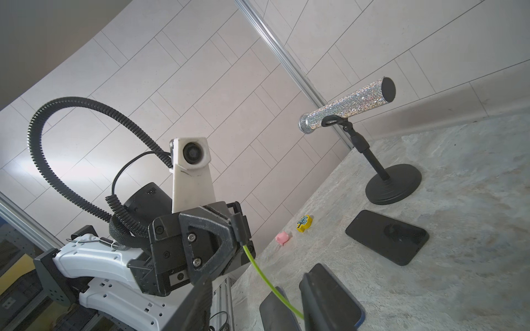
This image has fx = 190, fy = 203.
Test: the phone @ (394, 238) width greater than 100 mm? Answer yes or no. Answer: no
Please tell me the depth of the black round-based stand @ (385, 192) as seen from the camera. Answer: about 421 mm
What's the biggest dimension of the phone @ (394, 238)? Answer: about 140 mm
